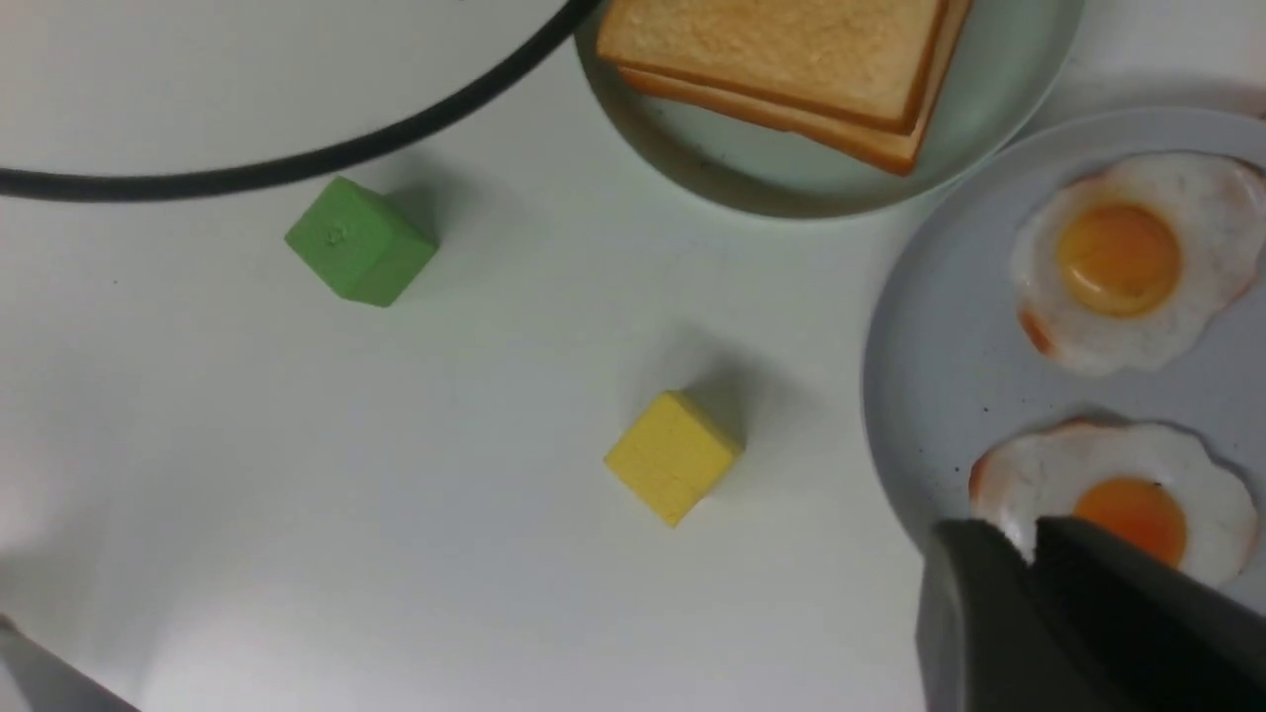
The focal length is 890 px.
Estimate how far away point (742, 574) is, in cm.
34.5
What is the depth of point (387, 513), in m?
0.376
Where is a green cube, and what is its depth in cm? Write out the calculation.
Position in the image: (353, 238)
Edges: (314, 203), (405, 287)
Apparent size = sqrt((405 - 314)^2 + (287 - 203)^2) = 124 px
Actual size: about 4.7 cm
Depth = focal length * actual size / apparent size = 890 * 4.7 / 124 = 33.7 cm
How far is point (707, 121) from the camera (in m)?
0.351
